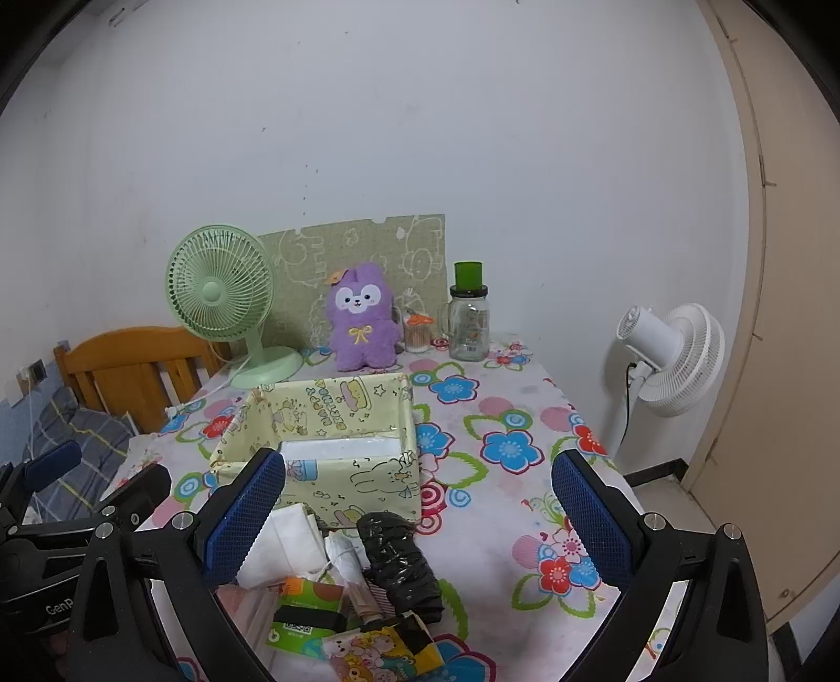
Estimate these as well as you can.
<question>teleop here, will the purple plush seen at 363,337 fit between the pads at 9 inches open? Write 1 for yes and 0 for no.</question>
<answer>1</answer>
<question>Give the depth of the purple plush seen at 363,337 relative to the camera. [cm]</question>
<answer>around 60.1 centimeters</answer>
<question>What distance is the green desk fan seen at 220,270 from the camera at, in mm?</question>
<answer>around 453 millimeters</answer>
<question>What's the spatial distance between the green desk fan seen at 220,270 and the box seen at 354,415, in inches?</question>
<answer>around 13.2 inches</answer>
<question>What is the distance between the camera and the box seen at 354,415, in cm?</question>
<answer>around 39.8 centimeters</answer>
